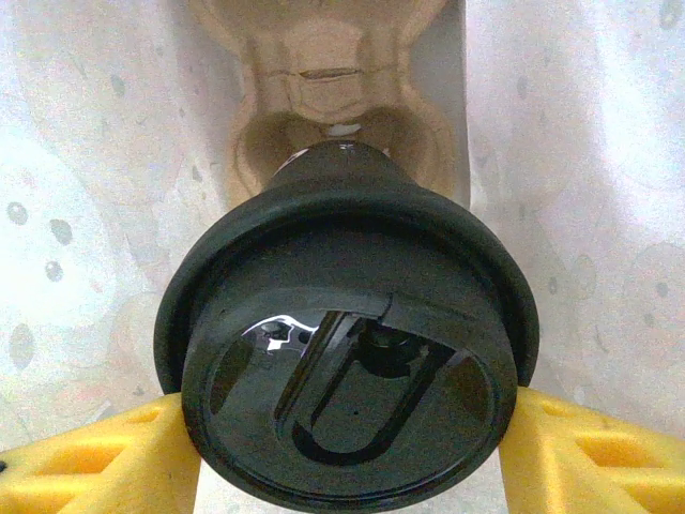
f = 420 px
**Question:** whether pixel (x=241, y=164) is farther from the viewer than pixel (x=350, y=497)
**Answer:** Yes

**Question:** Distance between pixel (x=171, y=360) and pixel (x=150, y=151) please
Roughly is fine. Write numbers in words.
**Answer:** Ninety-one millimetres

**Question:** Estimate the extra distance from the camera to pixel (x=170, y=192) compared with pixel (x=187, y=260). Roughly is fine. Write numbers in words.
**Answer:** Seventy-nine millimetres

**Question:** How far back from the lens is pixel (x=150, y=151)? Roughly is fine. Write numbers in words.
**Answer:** One hundred fifty-two millimetres

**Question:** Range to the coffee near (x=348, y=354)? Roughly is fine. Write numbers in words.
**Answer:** Seventy-four millimetres

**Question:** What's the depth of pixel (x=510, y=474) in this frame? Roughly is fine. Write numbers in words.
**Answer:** Eighty-six millimetres

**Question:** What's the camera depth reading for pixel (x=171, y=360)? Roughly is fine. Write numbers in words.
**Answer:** Ninety-two millimetres

